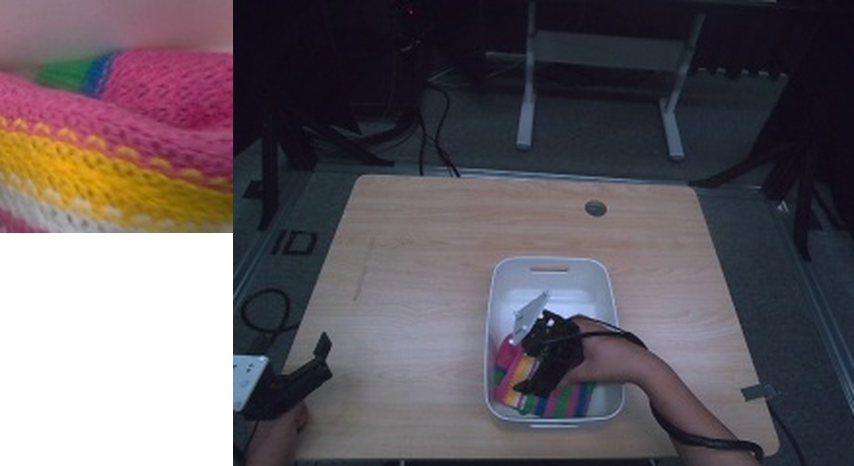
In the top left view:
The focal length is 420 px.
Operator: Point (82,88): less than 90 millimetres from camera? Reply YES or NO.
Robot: NO
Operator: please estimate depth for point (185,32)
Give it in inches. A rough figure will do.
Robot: approx. 6 inches
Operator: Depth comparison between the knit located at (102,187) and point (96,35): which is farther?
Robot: point (96,35)
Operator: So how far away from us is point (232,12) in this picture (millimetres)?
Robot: approx. 136 millimetres
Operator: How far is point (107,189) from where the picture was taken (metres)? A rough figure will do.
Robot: approx. 0.10 metres
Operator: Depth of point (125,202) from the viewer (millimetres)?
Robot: approx. 97 millimetres
